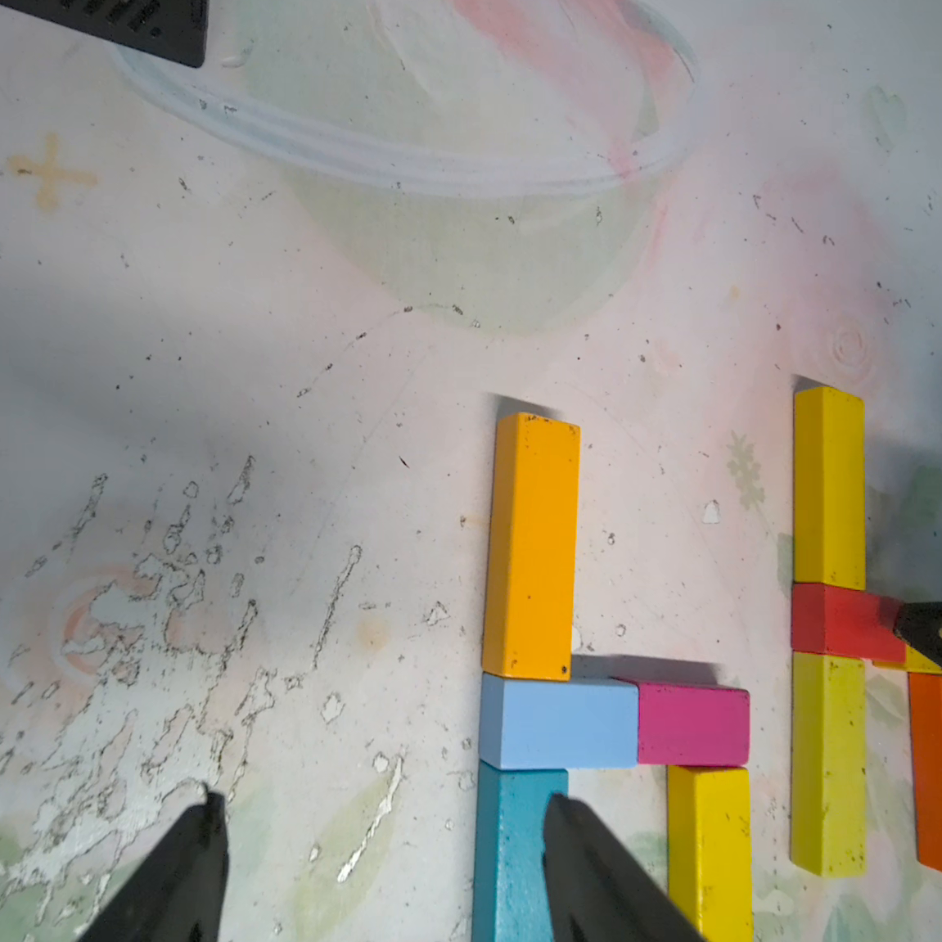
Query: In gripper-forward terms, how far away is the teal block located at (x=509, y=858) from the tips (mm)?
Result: 51 mm.
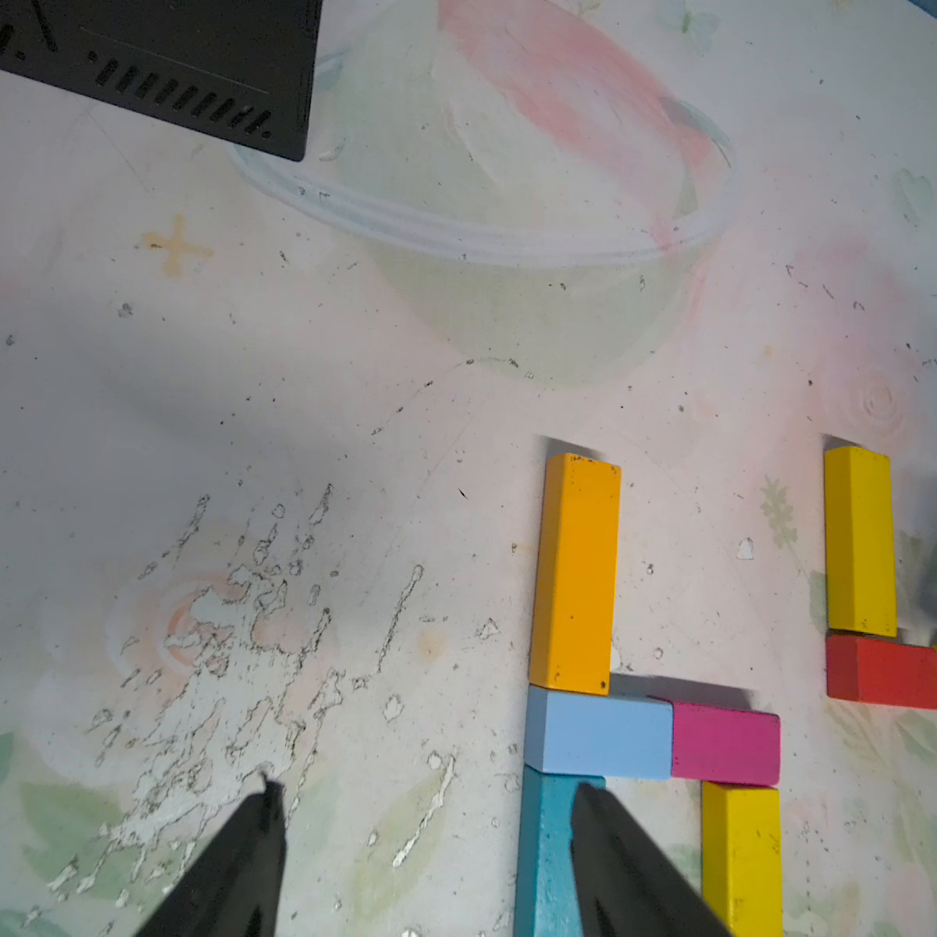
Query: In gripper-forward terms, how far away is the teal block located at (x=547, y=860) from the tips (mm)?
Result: 53 mm.
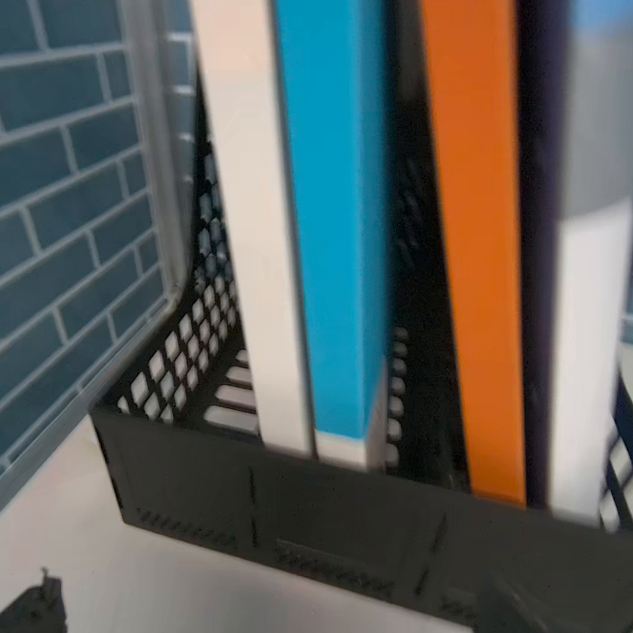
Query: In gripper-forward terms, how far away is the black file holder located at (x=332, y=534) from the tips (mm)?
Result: 79 mm.
